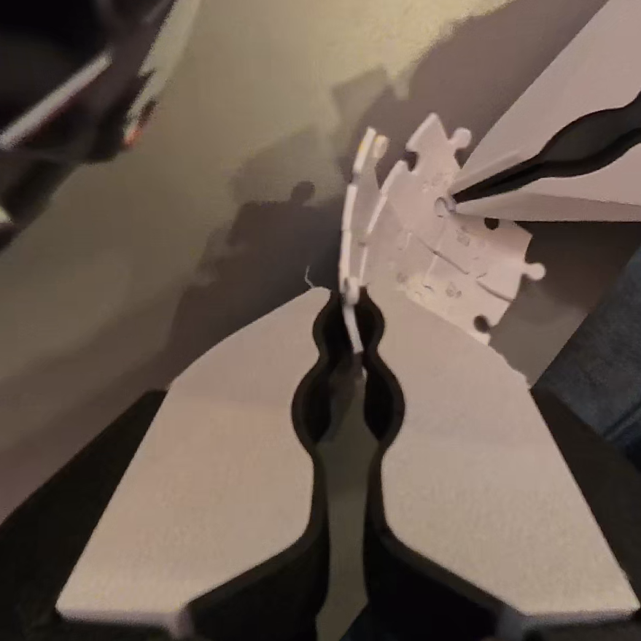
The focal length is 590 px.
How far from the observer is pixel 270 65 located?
0.505 ft

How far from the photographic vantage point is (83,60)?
0.047 metres

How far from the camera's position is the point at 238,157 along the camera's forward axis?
5.95 inches

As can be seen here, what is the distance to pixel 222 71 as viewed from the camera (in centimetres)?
14.8

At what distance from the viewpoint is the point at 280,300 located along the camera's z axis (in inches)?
6.20

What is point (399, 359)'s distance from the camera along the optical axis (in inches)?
3.94

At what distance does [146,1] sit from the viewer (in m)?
0.049

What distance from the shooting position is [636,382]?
283mm
